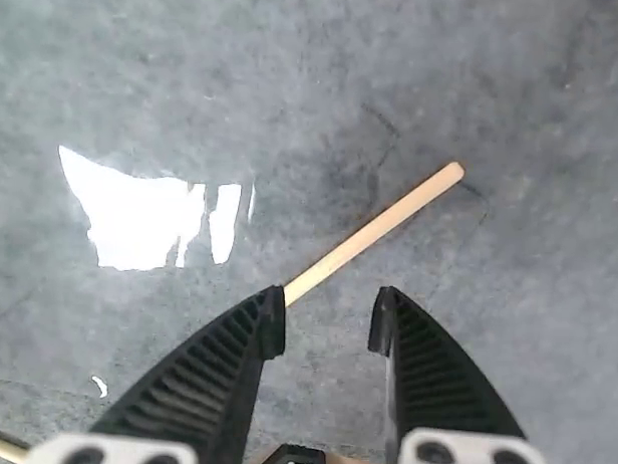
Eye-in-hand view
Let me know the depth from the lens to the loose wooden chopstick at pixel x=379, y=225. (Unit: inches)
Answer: It's about 5.6 in away.
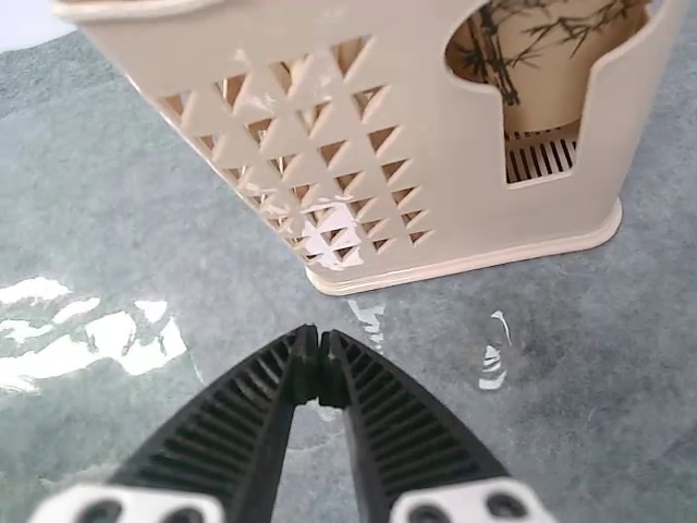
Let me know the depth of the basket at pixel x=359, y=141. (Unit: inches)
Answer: It's about 5.6 in away.
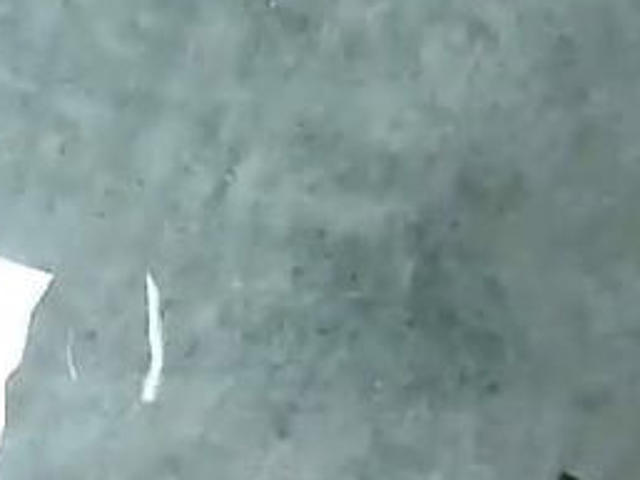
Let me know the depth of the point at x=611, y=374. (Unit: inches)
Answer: It's about 5.7 in away.
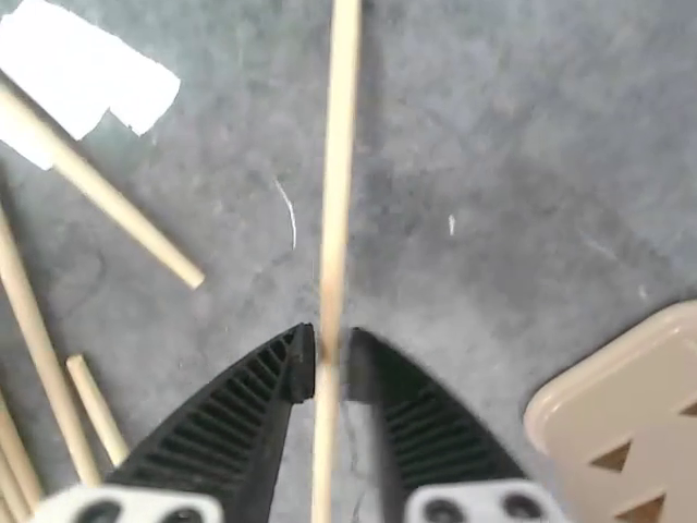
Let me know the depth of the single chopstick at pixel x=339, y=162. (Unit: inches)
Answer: It's about 4.8 in away.
